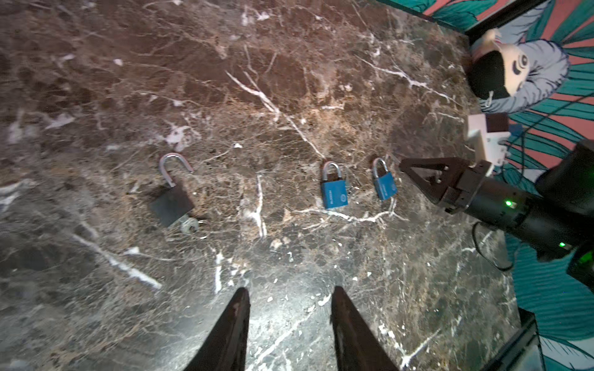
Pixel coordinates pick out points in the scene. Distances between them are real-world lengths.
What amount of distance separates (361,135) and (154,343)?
1.166 feet

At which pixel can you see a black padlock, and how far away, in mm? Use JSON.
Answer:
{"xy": [172, 206], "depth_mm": 205}

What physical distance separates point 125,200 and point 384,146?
1.212 ft

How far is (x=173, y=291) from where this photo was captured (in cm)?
20.7

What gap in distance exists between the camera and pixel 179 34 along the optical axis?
23.5cm

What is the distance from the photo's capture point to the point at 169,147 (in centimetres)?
21.9

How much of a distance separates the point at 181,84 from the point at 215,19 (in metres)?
0.093

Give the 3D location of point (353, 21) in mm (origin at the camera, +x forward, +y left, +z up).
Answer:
(363, -109, 257)

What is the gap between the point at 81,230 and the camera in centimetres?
18.3

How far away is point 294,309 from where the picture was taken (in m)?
0.260

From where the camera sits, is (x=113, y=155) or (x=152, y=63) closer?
(x=113, y=155)

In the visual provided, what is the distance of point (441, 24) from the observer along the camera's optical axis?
1.667ft

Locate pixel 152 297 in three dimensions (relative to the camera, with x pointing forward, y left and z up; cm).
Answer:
(19.9, 13.2, -10.6)

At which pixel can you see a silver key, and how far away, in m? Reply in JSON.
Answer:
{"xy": [189, 224], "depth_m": 0.215}

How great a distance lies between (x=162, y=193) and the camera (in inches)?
8.36

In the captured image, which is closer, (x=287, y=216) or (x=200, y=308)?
(x=200, y=308)

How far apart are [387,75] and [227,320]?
0.438 meters

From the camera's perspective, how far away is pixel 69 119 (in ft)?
0.612

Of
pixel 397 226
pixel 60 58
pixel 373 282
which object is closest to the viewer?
pixel 60 58
